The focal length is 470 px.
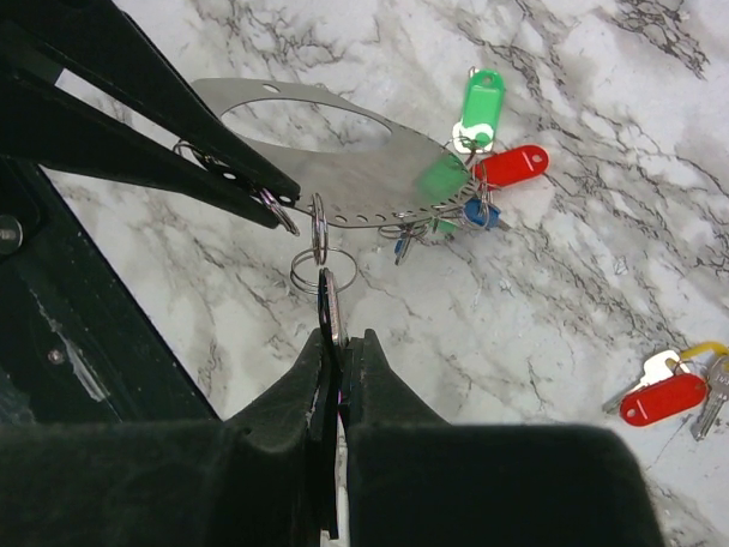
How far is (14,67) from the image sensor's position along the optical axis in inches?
3.62

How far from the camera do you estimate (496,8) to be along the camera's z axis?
287mm

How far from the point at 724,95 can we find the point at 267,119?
0.277 meters

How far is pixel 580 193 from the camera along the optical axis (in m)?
0.281

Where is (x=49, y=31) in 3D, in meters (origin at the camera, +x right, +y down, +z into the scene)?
(-0.061, -0.047, 0.091)

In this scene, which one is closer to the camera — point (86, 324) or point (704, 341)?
point (704, 341)

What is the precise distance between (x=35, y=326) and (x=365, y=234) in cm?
26.9

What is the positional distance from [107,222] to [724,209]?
40.7cm

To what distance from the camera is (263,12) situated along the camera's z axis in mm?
318

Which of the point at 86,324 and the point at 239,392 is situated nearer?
the point at 239,392

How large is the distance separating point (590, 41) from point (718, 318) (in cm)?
18.0

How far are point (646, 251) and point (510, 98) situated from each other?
12.3 centimetres

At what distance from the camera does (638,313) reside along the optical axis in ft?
0.909

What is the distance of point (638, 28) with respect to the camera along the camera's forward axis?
0.891ft

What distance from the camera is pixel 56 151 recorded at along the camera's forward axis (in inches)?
3.94

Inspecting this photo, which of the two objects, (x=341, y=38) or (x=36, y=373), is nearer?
(x=341, y=38)

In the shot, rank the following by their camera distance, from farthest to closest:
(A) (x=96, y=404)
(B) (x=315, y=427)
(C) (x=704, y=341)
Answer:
(A) (x=96, y=404)
(C) (x=704, y=341)
(B) (x=315, y=427)

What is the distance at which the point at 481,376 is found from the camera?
0.297 meters

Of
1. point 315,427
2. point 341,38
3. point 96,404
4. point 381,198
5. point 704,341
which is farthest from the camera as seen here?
point 96,404

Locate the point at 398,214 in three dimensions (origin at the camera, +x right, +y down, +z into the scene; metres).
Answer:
(0.013, -0.022, 0.178)

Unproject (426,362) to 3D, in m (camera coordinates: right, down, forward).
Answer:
(0.040, 0.058, 0.304)

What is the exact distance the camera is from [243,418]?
0.078 meters

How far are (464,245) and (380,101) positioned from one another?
0.352 feet
